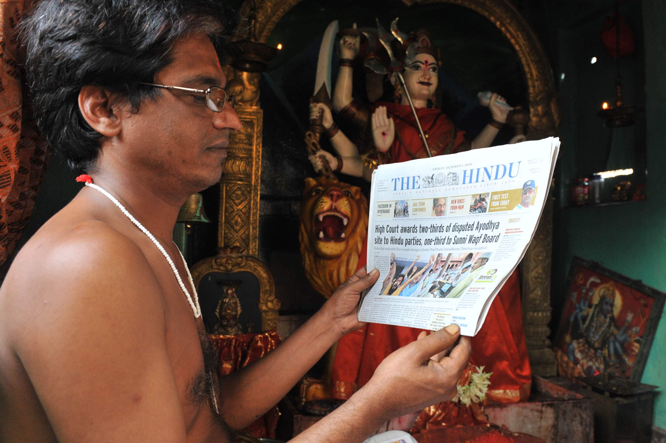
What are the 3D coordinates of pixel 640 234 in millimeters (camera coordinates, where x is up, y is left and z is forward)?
(-82, -1940, 3275)

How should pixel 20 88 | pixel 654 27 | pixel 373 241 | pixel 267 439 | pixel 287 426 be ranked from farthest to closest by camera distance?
pixel 654 27 > pixel 287 426 > pixel 267 439 > pixel 373 241 > pixel 20 88

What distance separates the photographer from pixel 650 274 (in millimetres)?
3186

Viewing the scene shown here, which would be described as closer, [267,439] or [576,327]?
[267,439]

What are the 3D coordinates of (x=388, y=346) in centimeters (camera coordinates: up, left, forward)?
(-69, -31, 286)

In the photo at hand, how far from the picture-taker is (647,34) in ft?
10.7

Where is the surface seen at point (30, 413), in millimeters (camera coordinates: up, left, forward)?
(-287, 451, 787)

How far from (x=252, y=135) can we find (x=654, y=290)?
256 cm

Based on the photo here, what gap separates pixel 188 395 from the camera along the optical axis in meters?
1.01

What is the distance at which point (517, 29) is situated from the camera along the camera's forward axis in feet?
11.8

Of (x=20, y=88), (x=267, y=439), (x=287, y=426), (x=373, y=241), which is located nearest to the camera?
(x=20, y=88)

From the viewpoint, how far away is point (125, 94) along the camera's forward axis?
3.22 ft

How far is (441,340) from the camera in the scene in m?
0.97

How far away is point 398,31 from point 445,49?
652mm

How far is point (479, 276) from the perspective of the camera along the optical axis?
102cm

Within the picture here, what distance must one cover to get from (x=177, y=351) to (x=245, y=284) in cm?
169

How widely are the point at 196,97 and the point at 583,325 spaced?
3.36m

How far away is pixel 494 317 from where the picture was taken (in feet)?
10.1

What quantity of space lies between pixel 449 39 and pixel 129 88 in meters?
3.18

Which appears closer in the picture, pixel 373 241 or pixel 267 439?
pixel 373 241

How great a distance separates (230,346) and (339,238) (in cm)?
81

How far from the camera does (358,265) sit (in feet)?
9.42

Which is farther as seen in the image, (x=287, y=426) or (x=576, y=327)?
(x=576, y=327)
